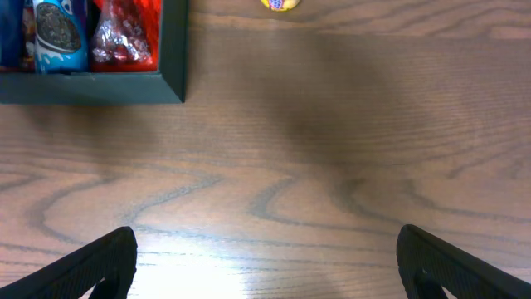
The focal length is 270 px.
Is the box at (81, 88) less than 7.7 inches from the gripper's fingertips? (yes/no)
no
